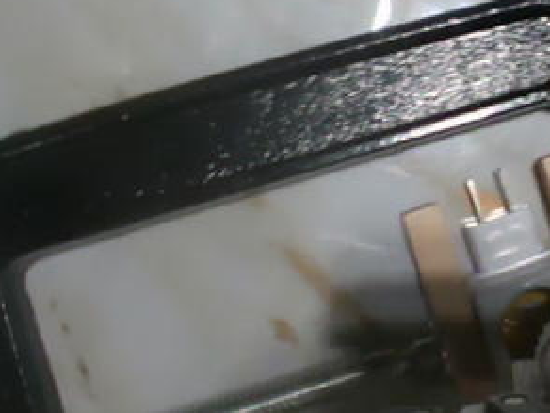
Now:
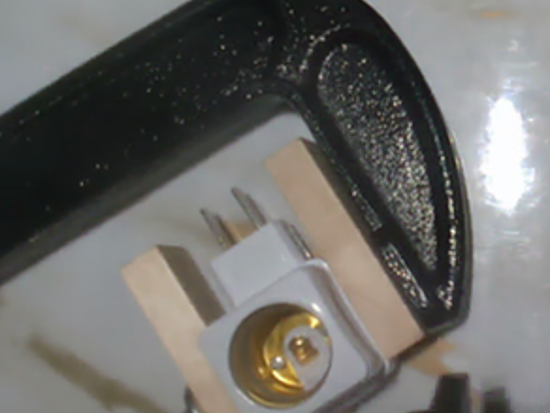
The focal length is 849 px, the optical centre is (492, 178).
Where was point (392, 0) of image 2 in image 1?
out of view
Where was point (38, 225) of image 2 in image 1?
[328, 153]
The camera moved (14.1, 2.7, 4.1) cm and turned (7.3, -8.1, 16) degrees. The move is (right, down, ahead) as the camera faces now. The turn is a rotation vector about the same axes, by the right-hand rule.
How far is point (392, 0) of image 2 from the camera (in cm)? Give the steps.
Match in image 1: out of view, so can't triangulate
Estimated depth ≈ 30.2 cm
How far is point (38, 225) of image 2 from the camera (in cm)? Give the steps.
Match in image 1: (328, 153)
Lens distortion: small
With the camera's turn undone = (328, 153) rotated by (-7.3, 8.1, -16) degrees = (462, 289)
Parallax in x = 462 - 38 = 424 px
Pixels from centre = 462 - 492 = -30 px
Depth = (focal length × move right - pixels from centre × move ahead) / parallax = (849 × 14.1 - (-30) × 4.1) / 424 = (11970.9 - (-123)) / 424 = 12093.9 / 424 = 28.5 cm
